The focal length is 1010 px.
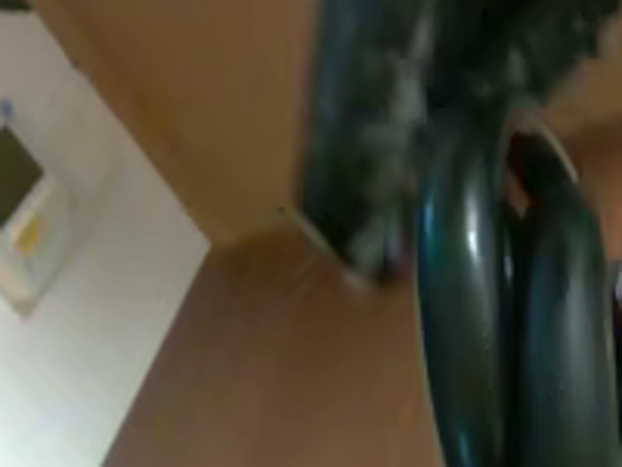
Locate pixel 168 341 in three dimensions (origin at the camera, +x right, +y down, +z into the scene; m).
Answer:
(-0.124, 0.099, 1.010)

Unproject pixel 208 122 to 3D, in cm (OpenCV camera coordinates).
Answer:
(-9.3, -11.0, 103.9)

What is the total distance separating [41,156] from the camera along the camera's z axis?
3.096 ft

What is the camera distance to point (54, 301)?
0.91 m

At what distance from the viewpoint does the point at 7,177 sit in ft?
2.94

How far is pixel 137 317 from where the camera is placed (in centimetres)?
99.3

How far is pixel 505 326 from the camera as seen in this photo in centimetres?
7.5

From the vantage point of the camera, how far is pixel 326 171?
9.5 cm

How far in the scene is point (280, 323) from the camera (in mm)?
934

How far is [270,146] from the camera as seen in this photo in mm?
1036

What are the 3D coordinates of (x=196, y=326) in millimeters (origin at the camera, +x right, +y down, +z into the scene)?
(-99, 85, 1007)

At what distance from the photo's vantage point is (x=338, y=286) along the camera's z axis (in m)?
0.94

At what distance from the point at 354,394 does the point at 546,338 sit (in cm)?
73.4
